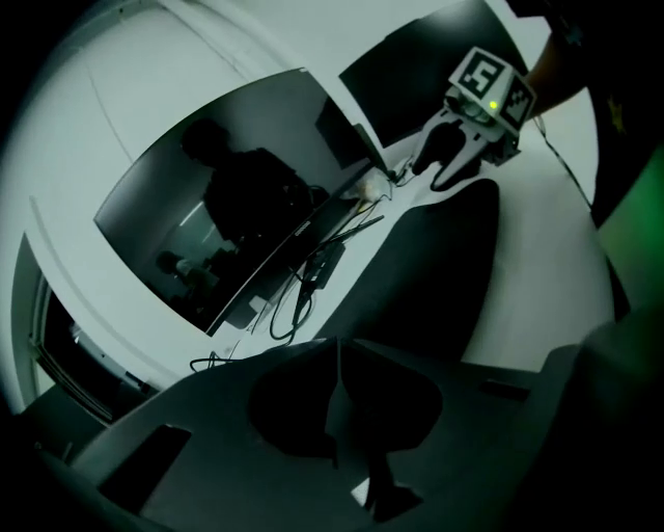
pixel 314,278 depth value	0.32 m
pixel 314,278 to pixel 341,173 straight line	0.28 m
camera-to-pixel 342,324 distance	0.23 m
